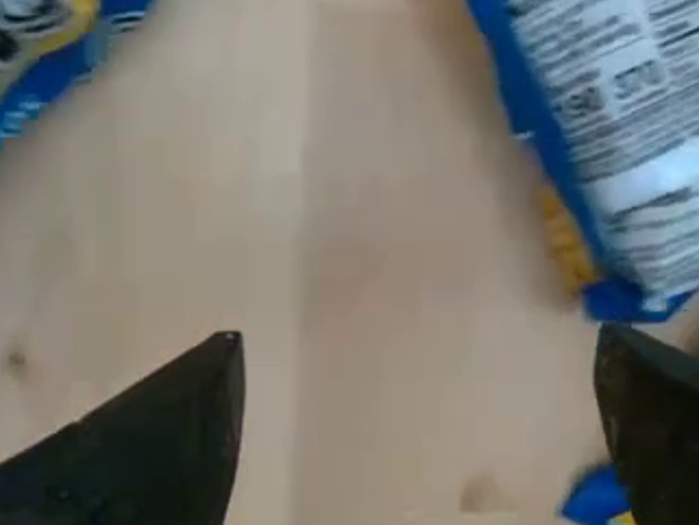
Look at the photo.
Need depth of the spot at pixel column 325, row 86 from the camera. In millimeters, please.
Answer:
Close to 166 millimeters.
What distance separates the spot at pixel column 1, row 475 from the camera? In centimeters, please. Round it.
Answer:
It's about 6 centimeters away.
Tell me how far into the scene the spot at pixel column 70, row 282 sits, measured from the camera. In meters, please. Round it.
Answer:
Its depth is about 0.15 meters.
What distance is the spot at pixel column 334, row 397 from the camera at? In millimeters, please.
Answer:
The camera is 176 millimeters from the spot at pixel column 334, row 397.
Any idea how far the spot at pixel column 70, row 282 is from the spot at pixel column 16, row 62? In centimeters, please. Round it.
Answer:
Just about 5 centimeters.
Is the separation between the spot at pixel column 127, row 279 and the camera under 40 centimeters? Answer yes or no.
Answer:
Yes.
